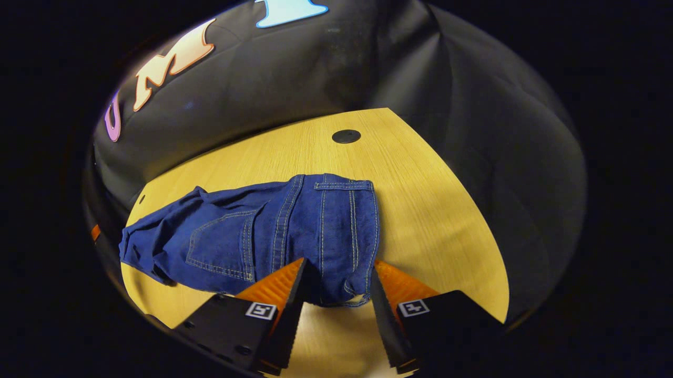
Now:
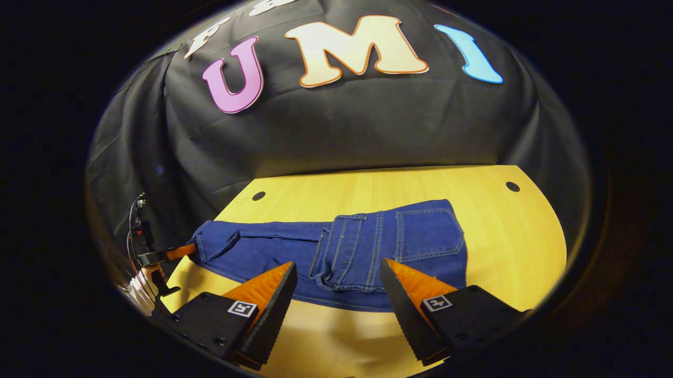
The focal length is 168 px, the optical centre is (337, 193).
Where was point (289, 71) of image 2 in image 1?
out of view
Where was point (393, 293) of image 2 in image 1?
on the gripper
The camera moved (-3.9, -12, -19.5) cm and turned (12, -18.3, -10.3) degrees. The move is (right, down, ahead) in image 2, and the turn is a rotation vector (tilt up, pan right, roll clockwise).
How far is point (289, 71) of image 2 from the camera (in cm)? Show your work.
Match in image 1: out of view, so can't triangulate
Depth ≈ 36.2 cm
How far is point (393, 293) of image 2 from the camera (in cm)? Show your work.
Match in image 1: it moves with the camera, so can't triangulate
Depth ≈ 10.2 cm
